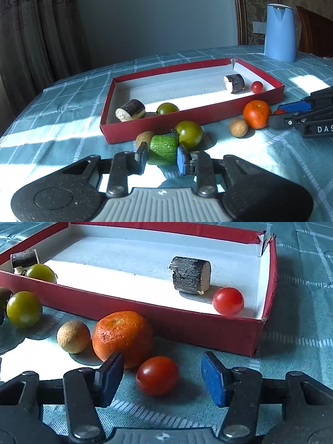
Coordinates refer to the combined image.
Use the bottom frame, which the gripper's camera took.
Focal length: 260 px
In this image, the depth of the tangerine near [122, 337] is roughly 165 millimeters.
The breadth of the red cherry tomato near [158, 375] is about 26 millimeters.
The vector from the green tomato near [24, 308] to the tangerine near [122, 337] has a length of 109 millimeters.
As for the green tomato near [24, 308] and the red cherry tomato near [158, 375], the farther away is the green tomato.
